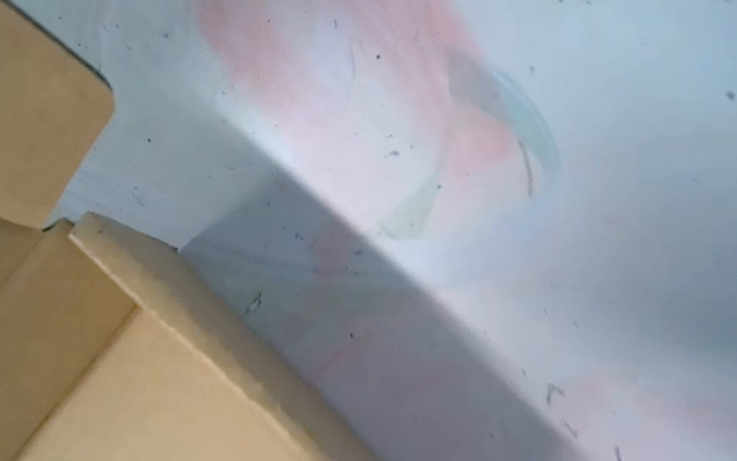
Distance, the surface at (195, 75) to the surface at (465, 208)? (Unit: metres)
Looks like 0.109 metres.

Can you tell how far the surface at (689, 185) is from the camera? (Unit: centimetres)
The camera is 17.5 centimetres from the surface at (689, 185).

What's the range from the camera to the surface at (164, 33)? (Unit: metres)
Maybe 0.206 metres.

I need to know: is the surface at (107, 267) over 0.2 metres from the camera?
nope

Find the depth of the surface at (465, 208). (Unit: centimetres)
Estimated at 18.2 centimetres.

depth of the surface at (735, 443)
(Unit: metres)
Depth: 0.159 metres.

